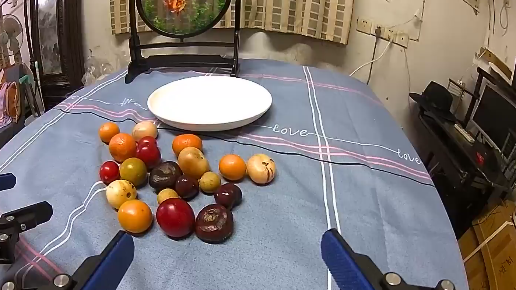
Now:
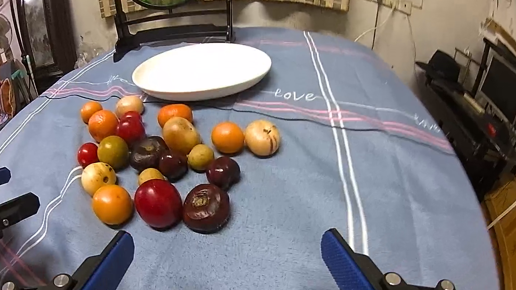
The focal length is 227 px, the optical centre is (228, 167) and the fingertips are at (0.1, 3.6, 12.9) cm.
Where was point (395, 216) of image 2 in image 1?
[369, 237]
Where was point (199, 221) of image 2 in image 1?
[209, 233]
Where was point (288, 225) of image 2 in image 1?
[279, 240]
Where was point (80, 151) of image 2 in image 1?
[102, 167]
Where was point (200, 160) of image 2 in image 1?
[209, 185]
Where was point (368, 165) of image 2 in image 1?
[349, 194]
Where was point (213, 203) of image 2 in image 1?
[221, 219]
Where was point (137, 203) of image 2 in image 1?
[159, 217]
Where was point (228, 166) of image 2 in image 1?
[233, 191]
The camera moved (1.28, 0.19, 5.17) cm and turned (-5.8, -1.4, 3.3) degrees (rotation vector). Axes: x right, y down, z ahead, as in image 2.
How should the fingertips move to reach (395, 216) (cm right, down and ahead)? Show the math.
Same point in image 1: (369, 237)
Lens distortion: too large to triangulate
Depth by eye ≈ 17.6 cm
Right of the camera ≈ 16.6 cm
Down from the camera ≈ 4.9 cm
Offset = (right, down, depth) − fingertips = (16.6, 4.9, 17.6) − (0.1, 3.6, 12.9) = (16.5, 1.3, 4.7) cm
Would closing now pinch that exact spot? no
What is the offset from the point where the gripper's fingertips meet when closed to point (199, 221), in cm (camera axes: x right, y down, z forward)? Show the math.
Same point in image 1: (209, 233)
Lens distortion: small
With the camera's turn undone = (209, 233) rotated by (5.8, 1.4, -3.3) degrees = (218, 209)
Parallax in x = 218 − 199 = 19 px
Pixels from centre = 218 − 228 = -10 px
Depth = (focal length × move right − pixels from centre × move ahead) / parallax = (227 × 1.28 − (-10) × 5.17) / 19 = (290.56 − (-51.7)) / 19 = 342.26 / 19 = 18.0 cm
Right of the camera ≈ -2.4 cm
Down from the camera ≈ 4.5 cm
Offset = (right, down, depth) − fingertips = (-2.4, 4.5, 18.0) − (0.1, 3.6, 12.9) = (-2.5, 0.9, 5.1) cm
Would closing now pinch that exact spot? no
